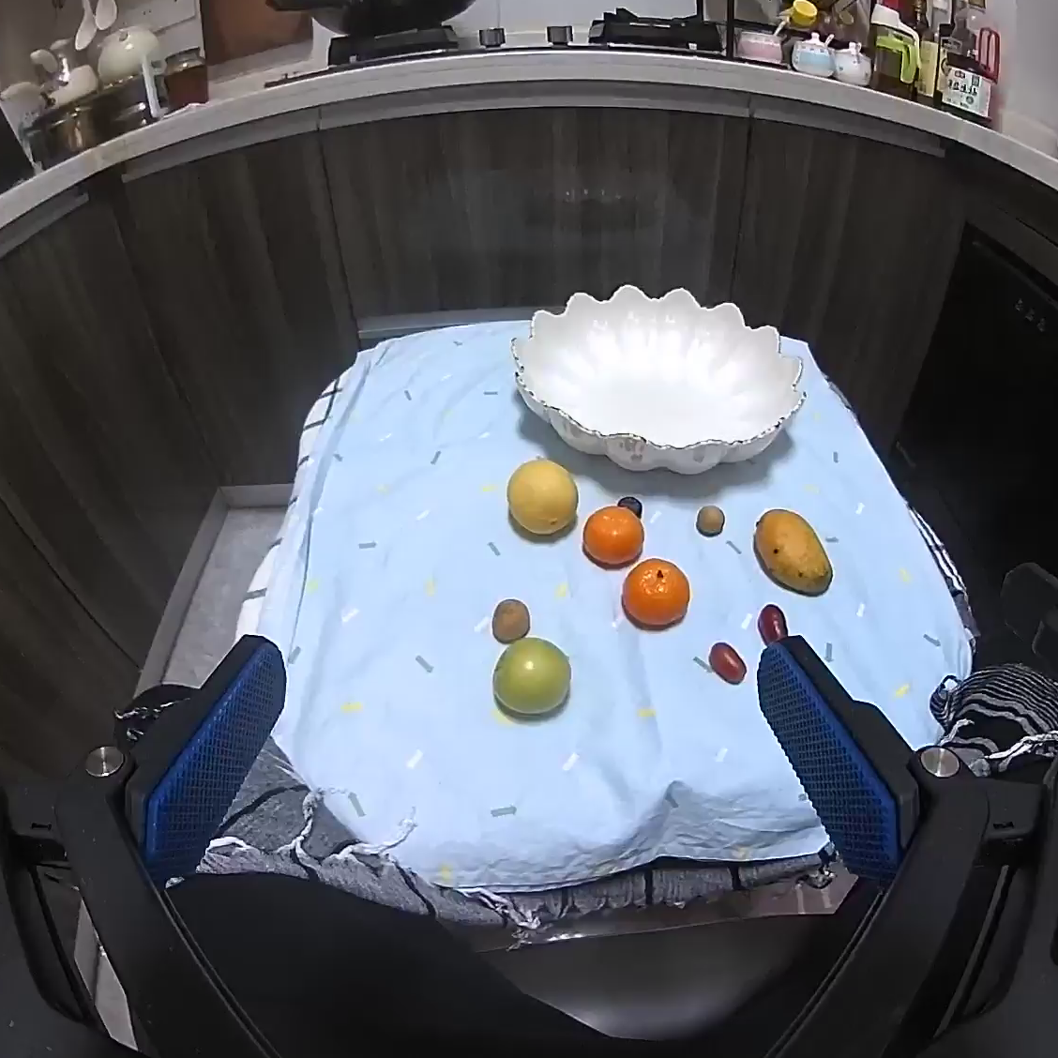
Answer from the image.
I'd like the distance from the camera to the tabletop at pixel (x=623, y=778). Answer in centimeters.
30.5 cm or so.

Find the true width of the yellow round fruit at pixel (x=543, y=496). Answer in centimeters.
5.4 cm wide.

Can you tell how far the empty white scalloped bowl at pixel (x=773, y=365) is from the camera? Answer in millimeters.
The depth is 544 mm.

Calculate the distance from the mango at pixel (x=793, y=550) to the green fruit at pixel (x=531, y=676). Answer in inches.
8.6 in or so.

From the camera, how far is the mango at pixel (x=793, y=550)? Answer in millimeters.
Estimated at 395 mm.

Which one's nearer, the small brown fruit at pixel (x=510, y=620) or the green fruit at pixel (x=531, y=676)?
The green fruit sits closer.

